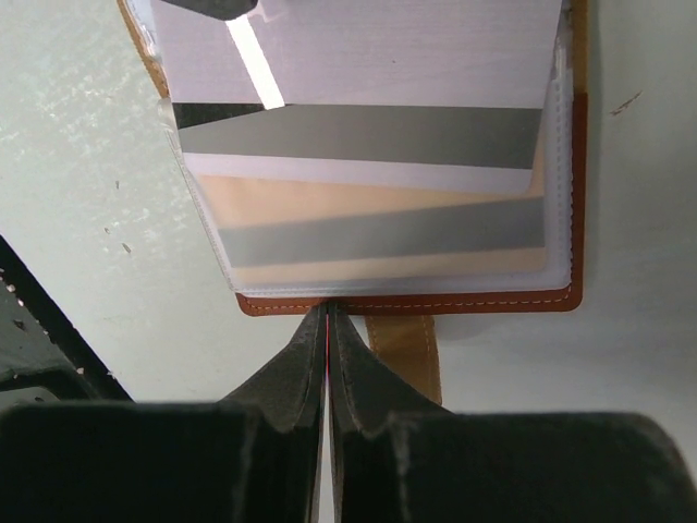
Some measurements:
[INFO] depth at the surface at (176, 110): 4.5 inches.
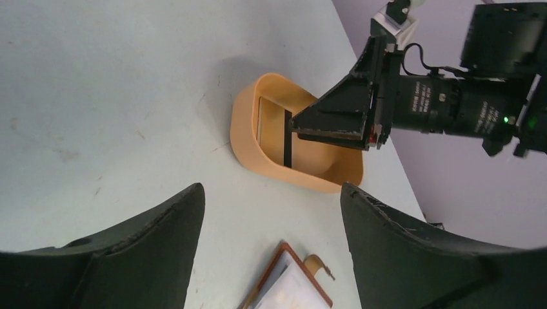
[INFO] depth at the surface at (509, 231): 22.7 inches.
